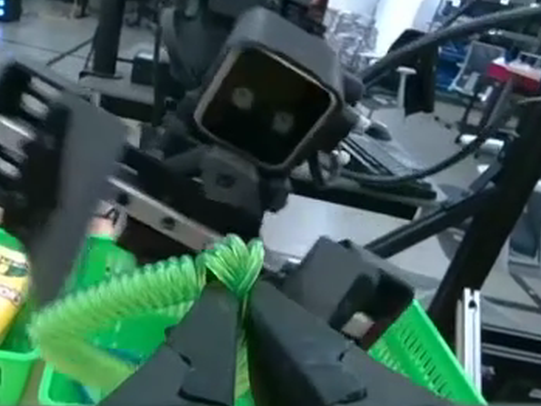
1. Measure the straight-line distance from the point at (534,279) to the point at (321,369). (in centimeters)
335.9
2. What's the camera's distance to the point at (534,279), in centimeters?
306.6
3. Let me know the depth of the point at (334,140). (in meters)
0.205
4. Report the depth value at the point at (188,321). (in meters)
0.083
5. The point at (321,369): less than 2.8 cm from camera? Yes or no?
no
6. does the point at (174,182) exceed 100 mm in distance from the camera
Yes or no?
yes
